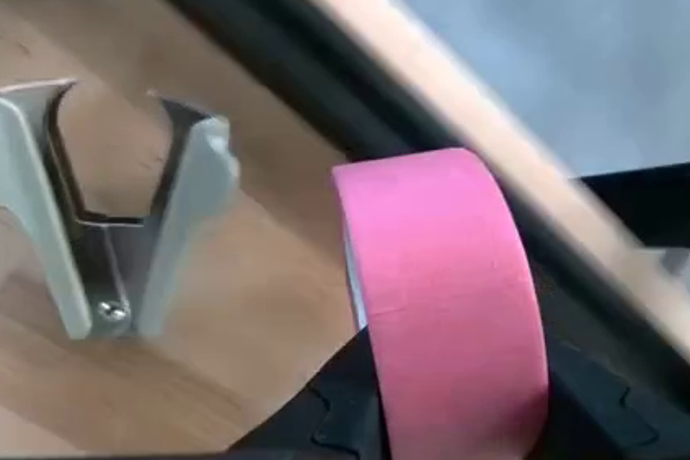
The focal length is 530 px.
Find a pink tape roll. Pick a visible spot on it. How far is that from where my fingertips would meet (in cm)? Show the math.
Where the fingertips would meet: at (460, 338), depth ≈ 10.9 cm
Pink tape roll: at (442, 283), depth ≈ 7.8 cm
Ahead = object depth - fingertip depth = 7.8 - 10.9 = -3.1 cm
Right of the fingertips ≈ -0.6 cm
Down from the fingertips ≈ -1.3 cm
Total distance = √(ahead² + right² + down²) = √((-3.1)² + (-0.6)² + (-1.3)²) = 3.4 cm
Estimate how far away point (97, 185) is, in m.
0.126
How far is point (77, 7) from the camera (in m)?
0.123
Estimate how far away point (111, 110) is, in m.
0.127
